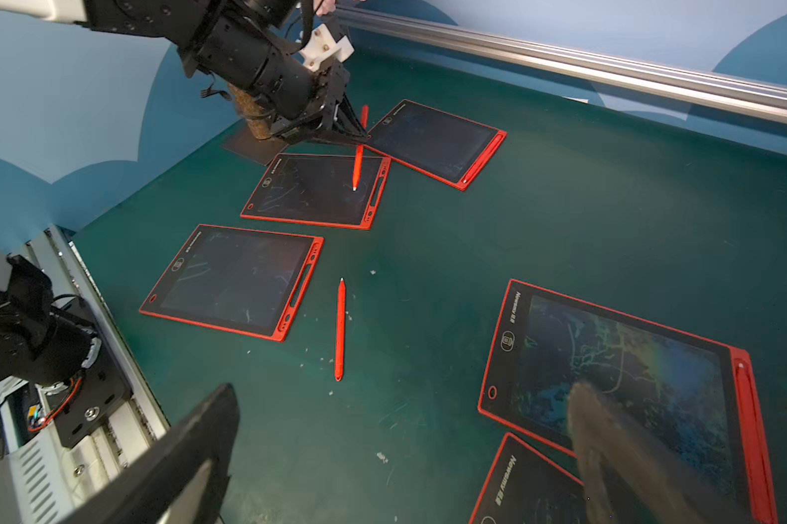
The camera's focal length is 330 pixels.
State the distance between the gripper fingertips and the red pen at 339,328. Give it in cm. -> Distance is 32.3 cm.
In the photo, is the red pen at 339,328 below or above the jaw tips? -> In the photo, the red pen at 339,328 is above the jaw tips.
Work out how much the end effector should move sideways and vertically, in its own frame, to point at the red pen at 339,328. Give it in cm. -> The gripper should go 6.9 cm left and 20.5 cm down.
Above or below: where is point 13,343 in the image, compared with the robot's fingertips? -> Point 13,343 appears above the robot's fingertips in the image.
